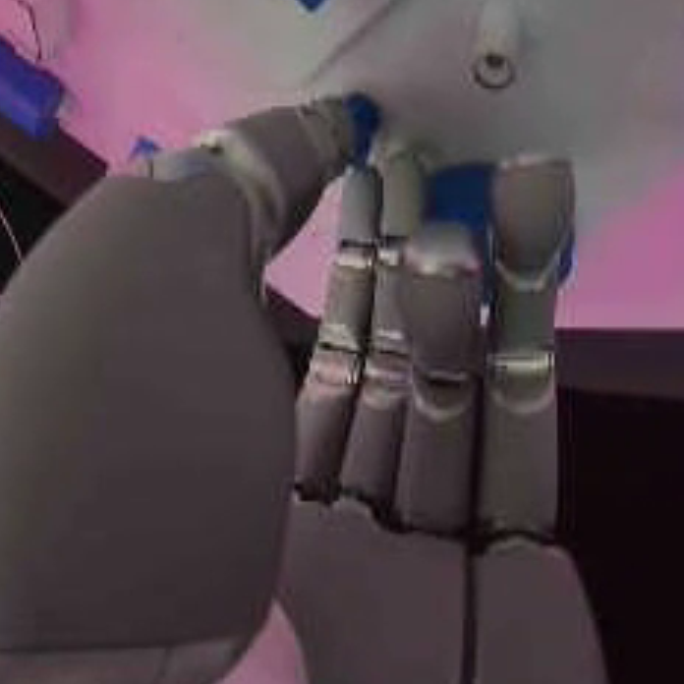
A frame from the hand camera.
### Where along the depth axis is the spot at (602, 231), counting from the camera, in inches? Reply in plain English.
The distance between the lens and the spot at (602, 231) is 5.0 in.

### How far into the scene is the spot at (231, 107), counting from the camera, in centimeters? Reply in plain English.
From where the picture was taken, the spot at (231, 107) is about 14.6 cm away.

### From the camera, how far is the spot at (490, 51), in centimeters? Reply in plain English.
The camera sees the spot at (490, 51) at a depth of 7.2 cm.

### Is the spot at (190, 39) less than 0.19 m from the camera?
Yes.

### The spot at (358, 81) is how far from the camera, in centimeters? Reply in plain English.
The z-distance from the camera to the spot at (358, 81) is 11.6 cm.

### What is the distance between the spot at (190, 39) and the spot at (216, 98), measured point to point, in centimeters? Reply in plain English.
The segment joining the spot at (190, 39) and the spot at (216, 98) has a length of 2.7 cm.

